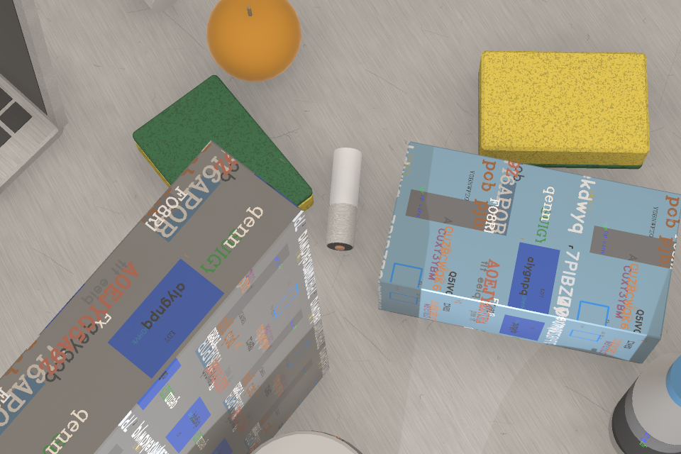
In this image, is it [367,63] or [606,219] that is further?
[367,63]

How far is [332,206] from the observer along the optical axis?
0.94 meters

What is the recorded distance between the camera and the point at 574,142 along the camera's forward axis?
930 mm

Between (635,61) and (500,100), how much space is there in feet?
0.30

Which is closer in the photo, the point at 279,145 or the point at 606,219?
the point at 606,219

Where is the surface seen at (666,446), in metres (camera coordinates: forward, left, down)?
(0.818, -0.182, 0.123)

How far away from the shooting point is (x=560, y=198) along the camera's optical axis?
882 mm

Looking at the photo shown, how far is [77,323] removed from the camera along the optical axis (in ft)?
2.00

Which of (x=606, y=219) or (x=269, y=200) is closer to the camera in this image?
(x=269, y=200)

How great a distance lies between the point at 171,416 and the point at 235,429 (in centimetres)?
14.0

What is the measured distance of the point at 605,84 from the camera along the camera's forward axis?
94.1 cm

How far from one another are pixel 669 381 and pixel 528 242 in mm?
145

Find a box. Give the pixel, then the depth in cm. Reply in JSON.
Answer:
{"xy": [530, 252], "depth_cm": 87.2}

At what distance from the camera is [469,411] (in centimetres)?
91.2

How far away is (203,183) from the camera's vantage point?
24.75 inches

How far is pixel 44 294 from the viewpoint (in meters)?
0.94

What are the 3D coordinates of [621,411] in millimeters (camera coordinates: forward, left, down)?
(855, -164, 108)

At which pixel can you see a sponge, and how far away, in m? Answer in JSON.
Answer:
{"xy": [564, 108], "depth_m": 0.937}

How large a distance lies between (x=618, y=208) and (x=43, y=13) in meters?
0.41
